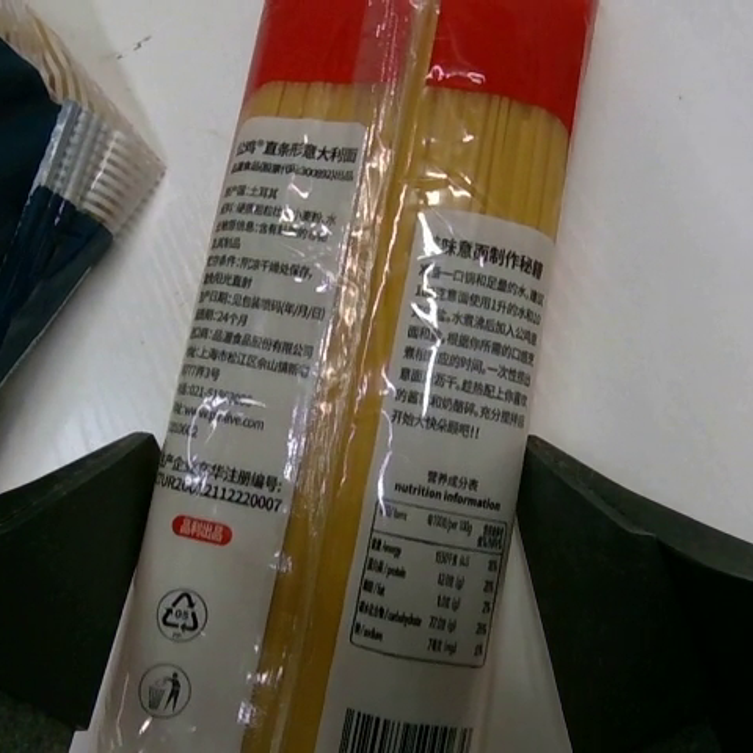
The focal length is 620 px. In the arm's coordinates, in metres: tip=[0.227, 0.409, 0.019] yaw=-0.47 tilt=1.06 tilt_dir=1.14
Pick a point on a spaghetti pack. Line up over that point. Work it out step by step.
Spaghetti pack: at (322, 560)
Going straight down, the gripper lands at: (331, 451)
Offset right in the image: about 0.001 m
Offset up in the image: about -0.023 m
Image right, in the arm's axes = (cos(yaw), sin(yaw)) = (cos(-0.47), sin(-0.47)) = (0.892, -0.453)
Image up, in the arm's axes = (-sin(yaw), cos(yaw)) = (0.453, 0.892)
Move = offset right * image right + offset up * image up = 0.001 * (0.892, -0.453) + (-0.023) * (0.453, 0.892) = (-0.010, -0.021) m
New position = tip + move = (0.227, 0.409) + (-0.010, -0.021) = (0.217, 0.388) m
Length of the move = sqrt((-0.010)^2 + (-0.021)^2) = 0.023 m
Lined up already (within 0.02 m)? 0.023 >= 0.02, so no
